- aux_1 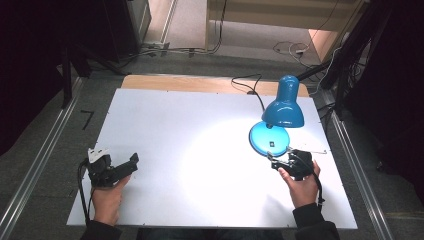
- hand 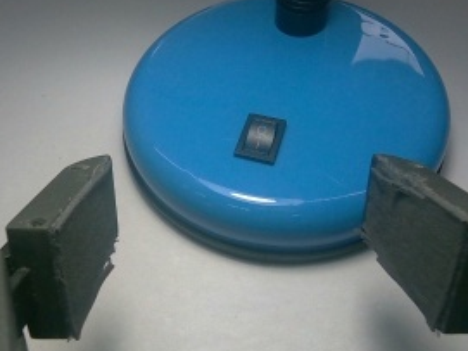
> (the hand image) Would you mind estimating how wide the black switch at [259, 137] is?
Just about 1.4 centimeters.
